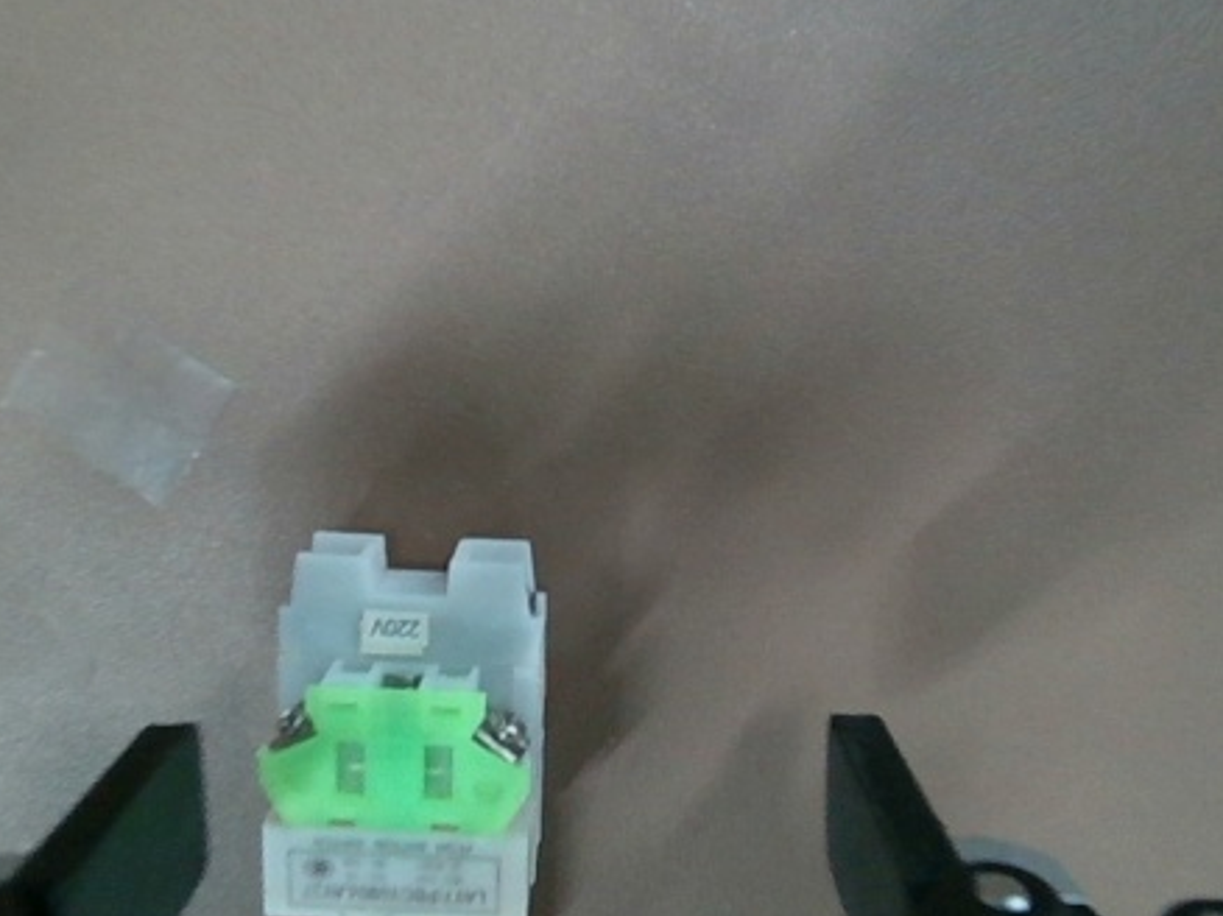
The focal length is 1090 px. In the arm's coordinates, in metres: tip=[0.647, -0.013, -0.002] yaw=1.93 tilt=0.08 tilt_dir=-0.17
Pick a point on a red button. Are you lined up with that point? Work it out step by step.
Red button: at (409, 752)
Where the gripper would land: (521, 745)
Offset right in the image ≈ -0.014 m
Offset up in the image ≈ 0.009 m
Image right, in the arm's axes = (cos(yaw), sin(yaw)) = (cos(1.93), sin(1.93)) = (-0.352, 0.936)
Image up, in the arm's axes = (-sin(yaw), cos(yaw)) = (-0.936, -0.352)
Move = offset right * image right + offset up * image up = -0.014 * (-0.352, 0.936) + 0.009 * (-0.936, -0.352) = (-0.003, -0.016) m
Target = tip + move = (0.647, -0.013) + (-0.003, -0.016) = (0.644, -0.029) m
Length of the move = sqrt((-0.003)^2 + (-0.016)^2) = 0.016 m
Lined up (within 0.02 m)? 0.016 < 0.02, so yes
